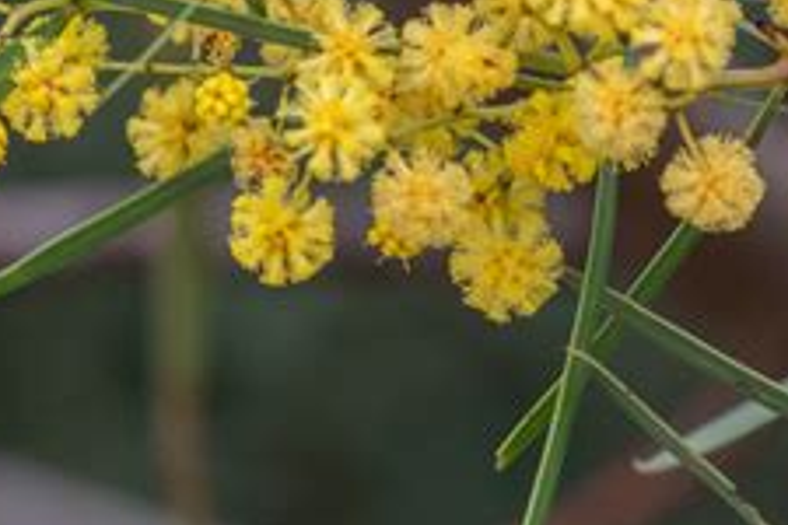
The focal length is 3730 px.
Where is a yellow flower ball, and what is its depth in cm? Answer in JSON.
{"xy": [712, 183], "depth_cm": 33.9}
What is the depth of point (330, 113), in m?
0.327
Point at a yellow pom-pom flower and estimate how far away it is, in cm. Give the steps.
Position in the image: (57, 82)
Edges: (26, 138), (92, 22)
Size in pixels = √((92 − 26)² + (138 − 22)²) = 133 px
Real size ≈ 1.2 cm
Depth = focal length × real size ÷ size in pixels = 3730 × 1.2 ÷ 133 = 33.7 cm
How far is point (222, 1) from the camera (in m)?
0.349
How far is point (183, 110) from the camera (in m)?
0.347
